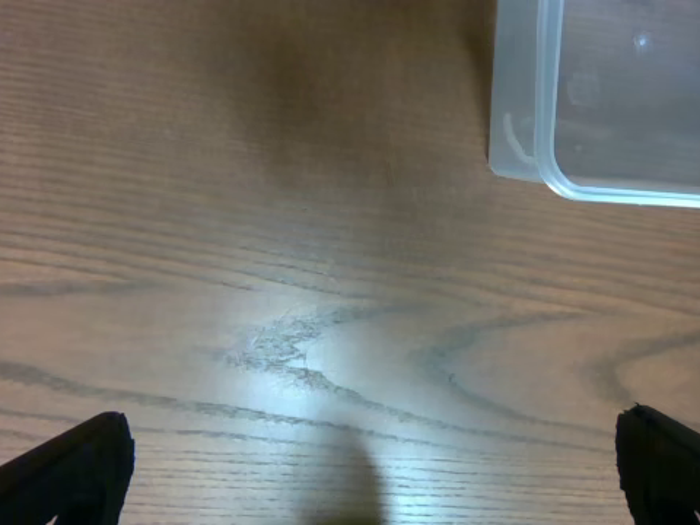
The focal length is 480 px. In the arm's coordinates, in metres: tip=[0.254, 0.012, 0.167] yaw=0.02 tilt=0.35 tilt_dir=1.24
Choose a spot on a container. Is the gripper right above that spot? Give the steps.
Container: pixel (673, 101)
Spot straight below the gripper: (348, 283)
Offset right in the image ≈ 0.189 m
Offset up in the image ≈ 0.108 m
Image right, in the arm's axes = (cos(yaw), sin(yaw)) = (cos(0.02), sin(0.02)) = (1.000, 0.020)
Image up, in the arm's axes = (-sin(yaw), cos(yaw)) = (-0.020, 1.000)
Move = offset right × image right + offset up × image up = 0.189 × (1.000, 0.020) + 0.108 × (-0.020, 1.000) = (0.187, 0.112) m
Goal = tip + move = (0.254, 0.012) + (0.187, 0.112) = (0.441, 0.124) m
Length of the move = √(0.187² + 0.112²) = 0.218 m
Lined up (within 0.02 m)? 0.218 ≥ 0.02, so no
